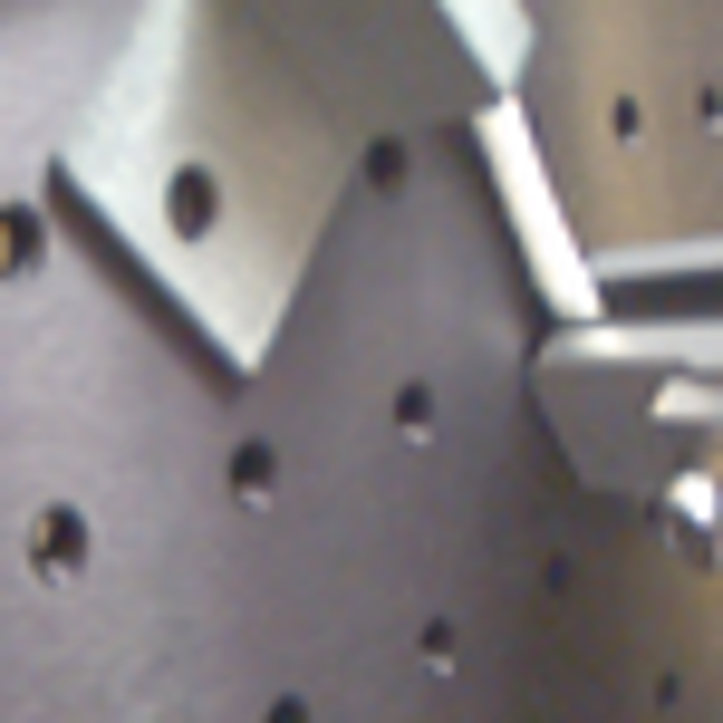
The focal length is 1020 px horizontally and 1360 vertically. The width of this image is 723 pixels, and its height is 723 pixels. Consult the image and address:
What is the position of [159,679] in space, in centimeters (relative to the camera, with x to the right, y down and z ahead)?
(-2.3, 2.7, 11.3)

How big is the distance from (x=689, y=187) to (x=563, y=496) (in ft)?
0.162

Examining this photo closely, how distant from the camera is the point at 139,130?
106mm

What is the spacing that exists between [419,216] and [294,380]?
0.083ft

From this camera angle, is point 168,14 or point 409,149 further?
point 409,149

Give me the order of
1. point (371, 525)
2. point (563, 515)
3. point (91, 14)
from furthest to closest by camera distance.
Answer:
point (563, 515)
point (371, 525)
point (91, 14)

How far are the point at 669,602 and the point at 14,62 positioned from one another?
0.126 meters

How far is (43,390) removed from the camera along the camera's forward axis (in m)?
0.104

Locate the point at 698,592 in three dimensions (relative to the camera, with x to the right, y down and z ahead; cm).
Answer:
(6.1, 3.1, 17.5)

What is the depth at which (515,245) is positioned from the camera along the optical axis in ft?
0.474

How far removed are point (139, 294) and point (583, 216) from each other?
0.240ft

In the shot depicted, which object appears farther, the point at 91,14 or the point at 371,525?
the point at 371,525

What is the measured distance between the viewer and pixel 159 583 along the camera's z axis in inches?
4.44

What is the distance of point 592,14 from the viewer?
0.154m

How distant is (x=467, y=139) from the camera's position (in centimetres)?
13.9

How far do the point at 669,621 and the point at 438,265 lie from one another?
7.0cm

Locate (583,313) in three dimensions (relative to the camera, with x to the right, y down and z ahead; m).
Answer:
(0.032, -0.005, 0.144)

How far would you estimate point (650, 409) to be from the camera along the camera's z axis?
123mm

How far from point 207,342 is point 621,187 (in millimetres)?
76

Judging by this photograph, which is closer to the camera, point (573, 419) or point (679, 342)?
point (679, 342)

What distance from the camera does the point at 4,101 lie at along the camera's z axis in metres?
0.101

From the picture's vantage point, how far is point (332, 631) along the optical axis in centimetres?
12.7

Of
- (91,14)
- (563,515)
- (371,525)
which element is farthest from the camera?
(563,515)
